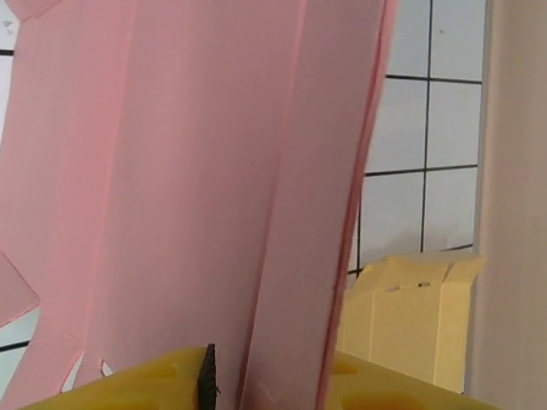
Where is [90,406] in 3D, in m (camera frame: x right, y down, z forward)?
(-0.026, 0.029, 0.068)

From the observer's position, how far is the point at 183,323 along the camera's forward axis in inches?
5.13

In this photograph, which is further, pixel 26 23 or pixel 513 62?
pixel 513 62

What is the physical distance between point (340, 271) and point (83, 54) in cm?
18.8

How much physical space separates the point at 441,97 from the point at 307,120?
0.521 m

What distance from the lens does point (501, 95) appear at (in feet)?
1.997

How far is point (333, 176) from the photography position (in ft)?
0.231

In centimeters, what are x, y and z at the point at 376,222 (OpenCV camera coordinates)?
(10.8, 1.8, 51.7)

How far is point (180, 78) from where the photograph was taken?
14.1 cm

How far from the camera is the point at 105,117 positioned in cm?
19.1

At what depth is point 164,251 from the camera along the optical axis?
0.143 m

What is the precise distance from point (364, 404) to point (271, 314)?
19 millimetres

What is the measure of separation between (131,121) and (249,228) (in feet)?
0.280

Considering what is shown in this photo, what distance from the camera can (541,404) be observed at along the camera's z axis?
617mm

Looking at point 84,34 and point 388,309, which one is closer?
point 84,34

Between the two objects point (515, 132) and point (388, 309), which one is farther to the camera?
point (515, 132)

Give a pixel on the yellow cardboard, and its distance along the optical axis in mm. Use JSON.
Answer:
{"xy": [413, 315], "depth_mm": 561}

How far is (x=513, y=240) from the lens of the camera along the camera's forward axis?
621mm
